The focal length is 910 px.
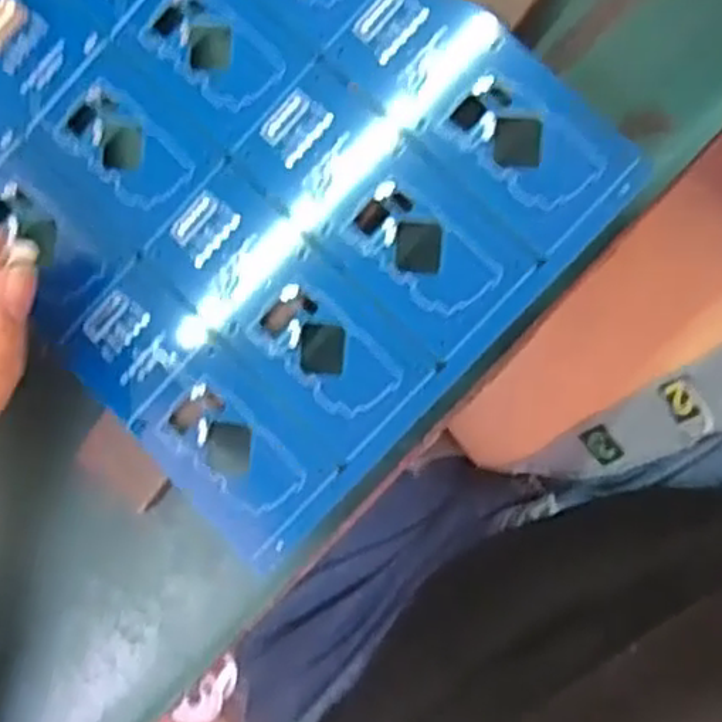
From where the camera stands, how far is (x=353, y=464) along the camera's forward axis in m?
0.263

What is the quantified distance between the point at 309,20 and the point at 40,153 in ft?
0.312

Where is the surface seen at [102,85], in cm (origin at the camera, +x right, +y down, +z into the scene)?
(-8.0, -8.6, 28.1)

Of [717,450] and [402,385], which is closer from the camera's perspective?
[402,385]

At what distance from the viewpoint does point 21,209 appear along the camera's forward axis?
0.942 feet

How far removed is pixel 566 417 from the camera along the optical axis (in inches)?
16.11

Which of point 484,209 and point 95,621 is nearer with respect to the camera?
point 484,209

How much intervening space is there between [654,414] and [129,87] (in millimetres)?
239

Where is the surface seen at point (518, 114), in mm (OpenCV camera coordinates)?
(44, -69, 251)

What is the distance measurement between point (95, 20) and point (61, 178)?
5.0 cm

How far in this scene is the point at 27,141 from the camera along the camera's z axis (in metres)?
0.286

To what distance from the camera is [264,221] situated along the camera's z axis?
0.268 metres

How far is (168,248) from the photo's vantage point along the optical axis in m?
0.275

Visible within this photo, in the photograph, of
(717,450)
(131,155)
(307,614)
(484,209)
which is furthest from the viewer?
(307,614)

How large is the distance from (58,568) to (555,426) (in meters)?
0.218

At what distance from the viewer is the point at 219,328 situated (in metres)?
0.270

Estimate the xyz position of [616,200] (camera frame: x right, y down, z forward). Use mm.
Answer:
(70, -44, 245)

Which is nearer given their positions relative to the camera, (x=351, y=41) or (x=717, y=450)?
(x=351, y=41)

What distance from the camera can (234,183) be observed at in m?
0.270

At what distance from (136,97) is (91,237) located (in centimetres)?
4.6

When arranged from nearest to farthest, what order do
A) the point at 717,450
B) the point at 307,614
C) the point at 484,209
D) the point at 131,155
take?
the point at 484,209
the point at 131,155
the point at 717,450
the point at 307,614

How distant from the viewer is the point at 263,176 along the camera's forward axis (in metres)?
0.268

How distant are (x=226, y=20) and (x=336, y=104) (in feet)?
0.143
